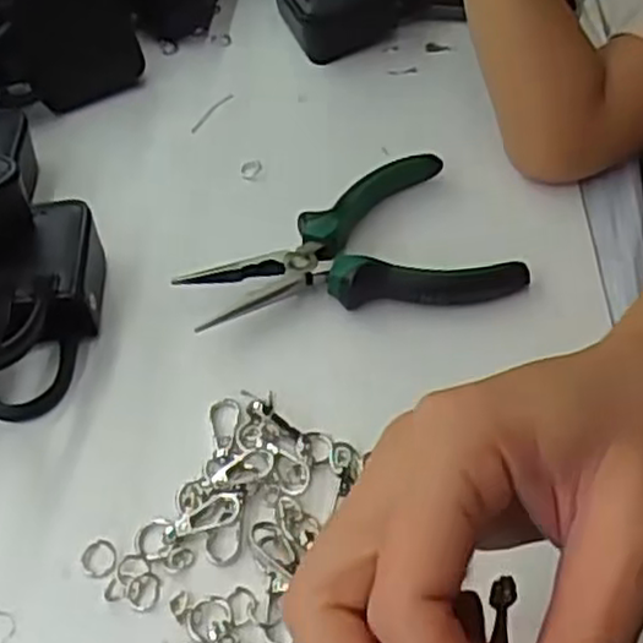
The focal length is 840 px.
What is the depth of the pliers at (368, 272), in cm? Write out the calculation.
Edges: (211, 320), (524, 289)
Real span across the view ≈ 14.9 cm
Apparent span = sqrt((524 - 211)^2 + (320 - 289)^2) = 315 px
Depth = focal length * real span / apparent span = 840 * 14.9 / 315 = 39.7 cm
